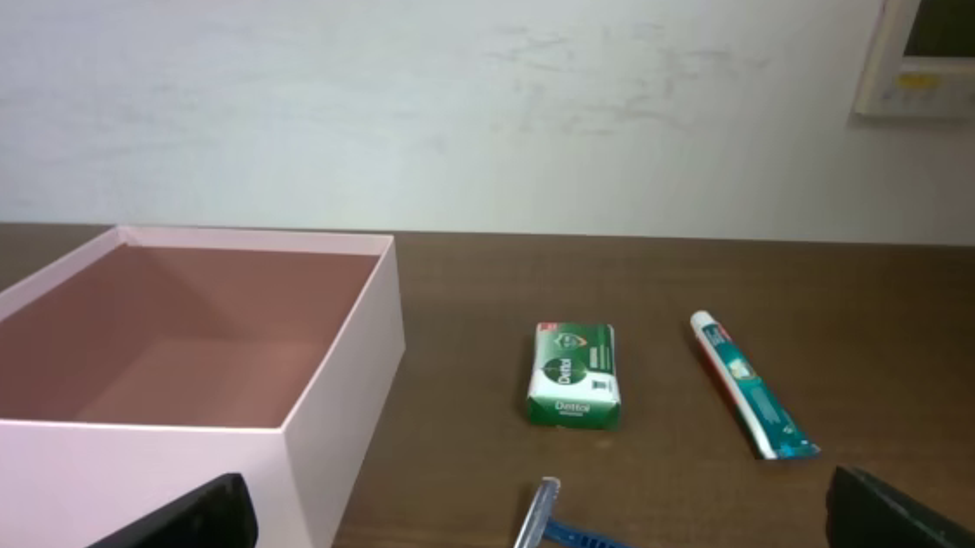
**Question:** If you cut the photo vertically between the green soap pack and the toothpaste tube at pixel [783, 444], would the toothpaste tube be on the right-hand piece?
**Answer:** Yes

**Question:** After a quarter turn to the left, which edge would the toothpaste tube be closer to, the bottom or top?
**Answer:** Top

